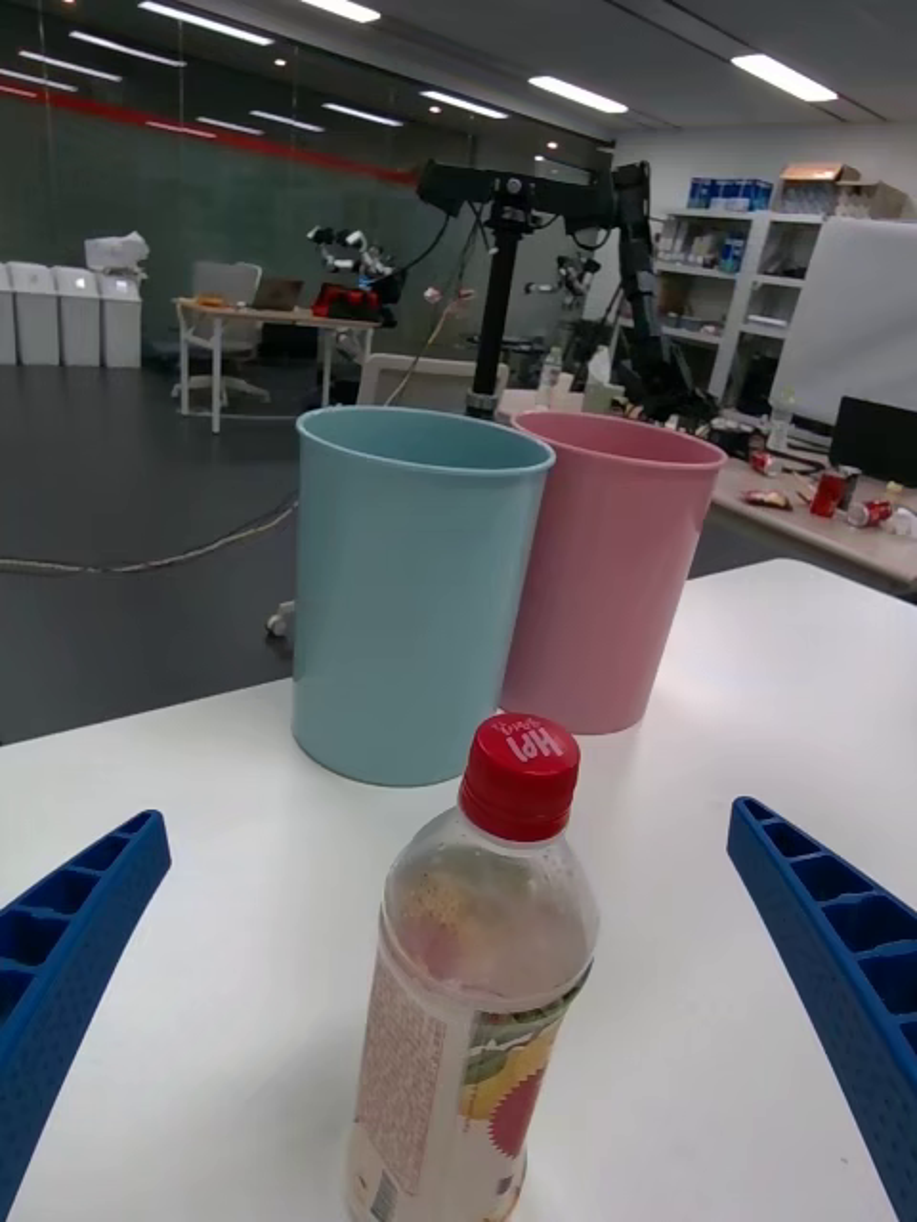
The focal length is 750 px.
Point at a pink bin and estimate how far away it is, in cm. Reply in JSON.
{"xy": [619, 527], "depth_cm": 51.7}
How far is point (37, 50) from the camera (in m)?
5.41
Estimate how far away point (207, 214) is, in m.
6.38
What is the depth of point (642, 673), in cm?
59.4
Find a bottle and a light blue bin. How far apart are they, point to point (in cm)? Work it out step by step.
Bottle: pixel (482, 940), depth ≈ 20.5 cm
Light blue bin: pixel (411, 562), depth ≈ 43.3 cm
Difference in the image plane ≈ 12.4 cm
Depth difference = 43.3 − 20.5 = 22.8 cm
Straight-line distance = √(difference in the image plane² + depth difference²) = √(12.4² + 22.8²) = 26.0 cm
